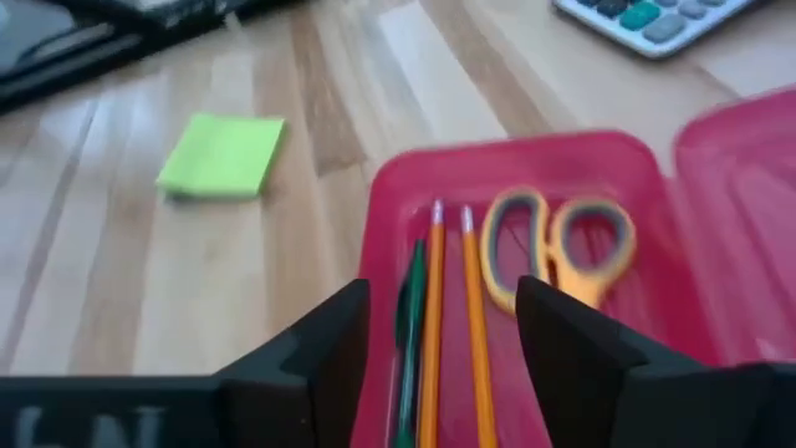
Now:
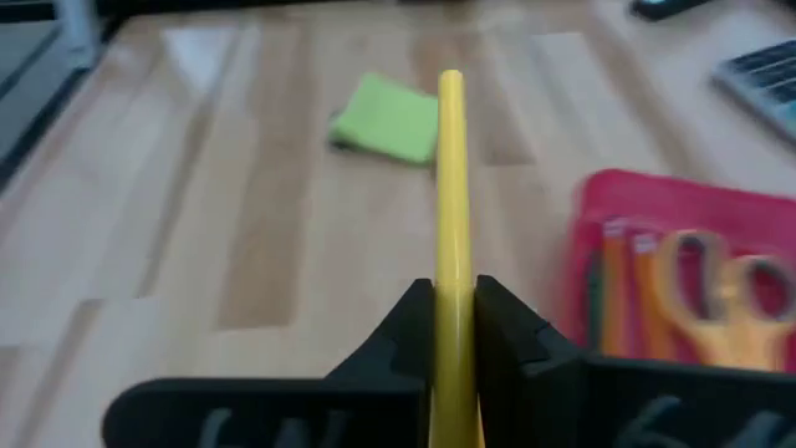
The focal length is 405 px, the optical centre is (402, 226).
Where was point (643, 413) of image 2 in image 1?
on the gripper
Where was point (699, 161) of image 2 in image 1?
[539, 105]
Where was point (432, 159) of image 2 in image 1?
[265, 188]
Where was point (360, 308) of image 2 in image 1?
hidden
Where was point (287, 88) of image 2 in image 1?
[135, 152]
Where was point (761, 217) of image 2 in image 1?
[579, 157]
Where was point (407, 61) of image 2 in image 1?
[249, 86]
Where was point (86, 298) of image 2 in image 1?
out of view
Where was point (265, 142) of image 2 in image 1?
[111, 216]
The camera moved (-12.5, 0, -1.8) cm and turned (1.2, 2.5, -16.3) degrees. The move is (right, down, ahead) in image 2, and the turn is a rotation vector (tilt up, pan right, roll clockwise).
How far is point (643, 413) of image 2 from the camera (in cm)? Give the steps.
In image 1: it moves with the camera, so can't triangulate
Depth by eye ≈ 3.6 cm
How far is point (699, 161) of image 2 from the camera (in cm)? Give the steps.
In image 1: (539, 105)
Lens distortion: small
With the camera's turn undone = (539, 105) rotated by (-1.2, -2.5, 16.3) degrees = (546, 156)
Parallax in x = 546 - 699 = -153 px
Pixels from centre = 546 - 402 = 144 px
Depth = (focal length × move right - pixels from centre × move ahead) / parallax = (405 × (-12.5) - 144 × (-1.8)) / (-153) = (-5062.5 - (-259.2)) / (-153) = -4803.3 / (-153) = 31.4 cm
